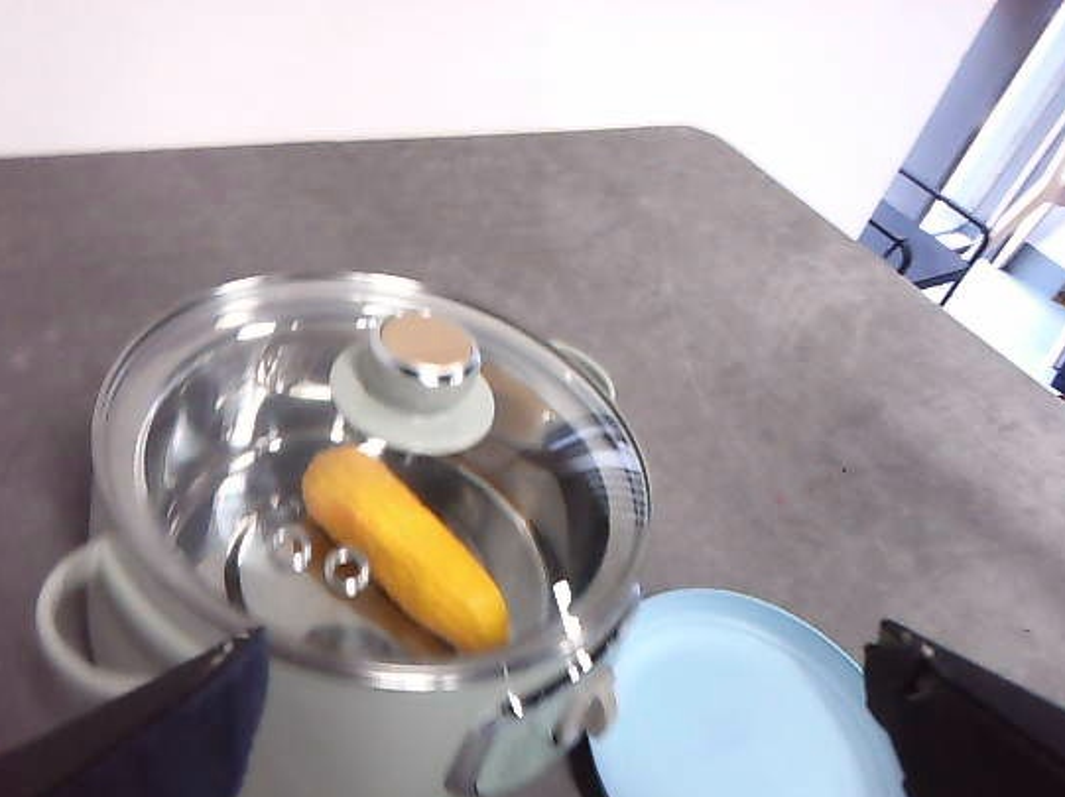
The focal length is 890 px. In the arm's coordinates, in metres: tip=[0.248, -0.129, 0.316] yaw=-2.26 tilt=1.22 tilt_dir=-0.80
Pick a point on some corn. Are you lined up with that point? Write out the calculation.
Corn: pixel (406, 548)
Spot straight below the gripper: below the picture
Error right in the picture ≈ -0.021 m
Error up in the picture ≈ 0.221 m
Picture right, in the arm's axes = (cos(yaw), sin(yaw)) = (cos(-2.26), sin(-2.26)) = (-0.636, -0.772)
Picture up, in the arm's axes = (-sin(yaw), cos(yaw)) = (0.772, -0.636)
Move = error right × picture right + error up × picture up = -0.021 × (-0.636, -0.772) + 0.221 × (0.772, -0.636) = (0.184, -0.124) m
New position = tip + move = (0.248, -0.129) + (0.184, -0.124) = (0.432, -0.253) m
Distance to move = √(0.184² + (-0.124)²) = 0.222 m
Lined up (within 0.02 m)? 0.222 ≥ 0.02, so no
